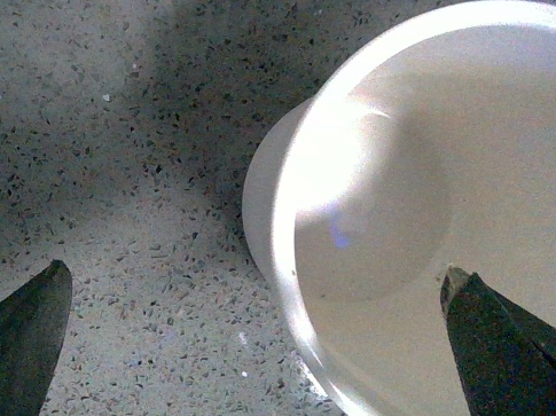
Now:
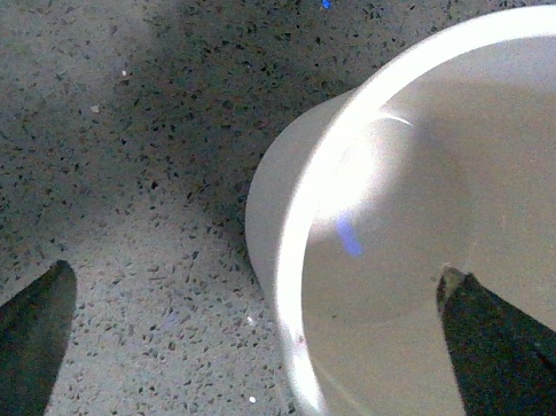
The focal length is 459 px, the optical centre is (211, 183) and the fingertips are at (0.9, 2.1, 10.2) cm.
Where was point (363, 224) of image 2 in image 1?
[350, 211]
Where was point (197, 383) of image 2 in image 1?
[193, 357]
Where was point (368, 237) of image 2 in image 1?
[355, 224]
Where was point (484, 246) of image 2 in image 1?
[462, 235]
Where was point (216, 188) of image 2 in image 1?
[215, 174]
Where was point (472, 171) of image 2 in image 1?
[451, 164]
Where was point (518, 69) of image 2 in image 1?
[474, 59]
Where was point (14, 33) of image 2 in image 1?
[35, 26]
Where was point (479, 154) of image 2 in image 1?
[457, 147]
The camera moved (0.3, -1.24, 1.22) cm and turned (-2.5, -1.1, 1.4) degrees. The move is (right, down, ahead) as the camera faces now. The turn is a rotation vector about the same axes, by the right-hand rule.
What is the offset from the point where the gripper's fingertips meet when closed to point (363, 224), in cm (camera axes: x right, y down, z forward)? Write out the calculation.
Match in image 1: (350, 211)
Lens distortion: small
Without the rotation = (350, 211) rotated by (2.5, 1.1, -1.4) degrees = (360, 188)
Parallax in y = 188 - 224 = -36 px
Pixels from centre = 188 - 183 = 5 px
Depth = (focal length · move down - pixels from centre · move ahead) / parallax = (459 · (-1.24) - 5 · 1.22) / (-36) = (-569.16 - 6.1) / (-36) = -575.26 / (-36) = 16.0 cm
Right of the camera = (x - centre x) · depth / focal length = (363 - 211) · 16.0 / 459 = 5.3 cm
Down from the camera = (y - centre y) · depth / focal length = (224 - 183) · 16.0 / 459 = 1.4 cm
From the fingertips = (right, down, depth) - fingertips = (5.3, 1.4, 16.0) - (0.9, 2.1, 10.2) = (4.4, -0.7, 5.8) cm
Between the fingers? no
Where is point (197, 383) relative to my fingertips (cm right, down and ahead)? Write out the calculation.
Match in image 1: (193, 357)
Lens distortion: small
Without the rotation = (193, 357) rotated by (2.5, 1.1, -1.4) degrees = (206, 335)
Parallax in y = 335 - 383 = -48 px
Pixels from centre = 335 - 183 = 152 px
Depth = (focal length · move down - pixels from centre · move ahead) / parallax = (459 · (-1.24) - 152 · 1.22) / (-48) = (-569.16 - 185.44) / (-48) = -754.6 / (-48) = 15.7 cm
Right of the camera = (x - centre x) · depth / focal length = (197 - 211) · 15.7 / 459 = -0.5 cm
Down from the camera = (y - centre y) · depth / focal length = (383 - 183) · 15.7 / 459 = 6.8 cm
From the fingertips = (right, down, depth) - fingertips = (-0.5, 6.8, 15.7) - (0.9, 2.1, 10.2) = (-1.4, 4.7, 5.5) cm
Between the fingers? no
